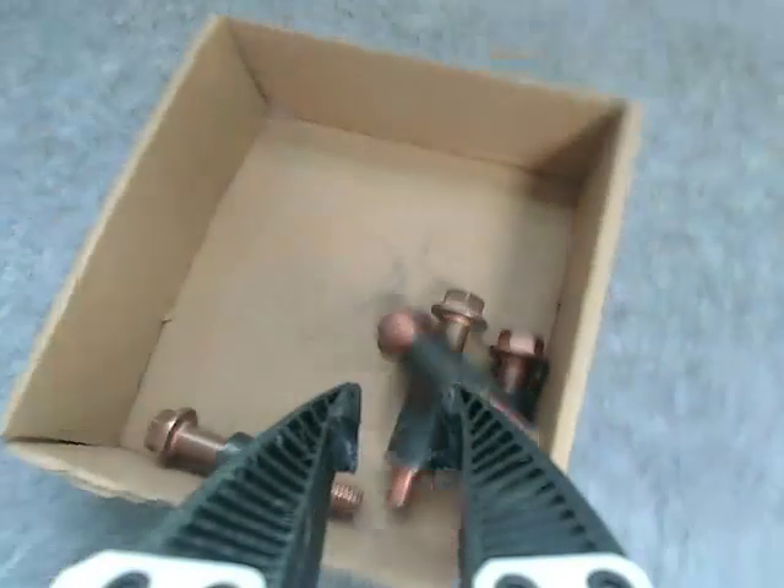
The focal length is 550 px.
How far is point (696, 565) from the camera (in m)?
0.176
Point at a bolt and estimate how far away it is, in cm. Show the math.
Position in the image: (461, 309)
Edge pixels: (443, 331), (479, 298)
Apparent span = √((479 - 443)² + (331 - 298)²) = 49 px
True span ≈ 1.7 cm
Depth = focal length · true span / apparent span = 550 · 1.7 / 49 = 19.1 cm
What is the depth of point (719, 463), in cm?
18.5
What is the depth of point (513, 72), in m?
0.244
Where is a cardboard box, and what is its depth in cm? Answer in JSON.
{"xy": [311, 183], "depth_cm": 23.0}
